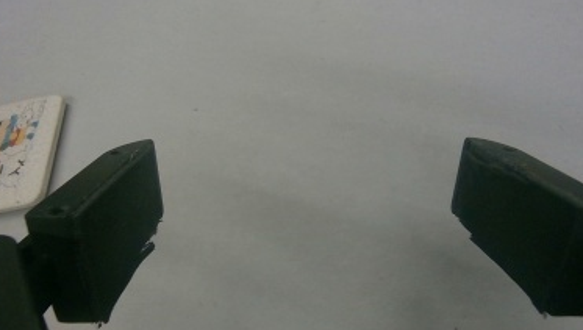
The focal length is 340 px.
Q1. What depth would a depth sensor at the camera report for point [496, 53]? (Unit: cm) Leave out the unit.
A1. 15.0

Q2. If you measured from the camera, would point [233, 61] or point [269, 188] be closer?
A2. point [269, 188]

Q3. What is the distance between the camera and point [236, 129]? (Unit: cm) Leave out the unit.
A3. 14.5

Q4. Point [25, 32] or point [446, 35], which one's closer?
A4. point [446, 35]

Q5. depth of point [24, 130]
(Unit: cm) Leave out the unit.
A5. 15.2

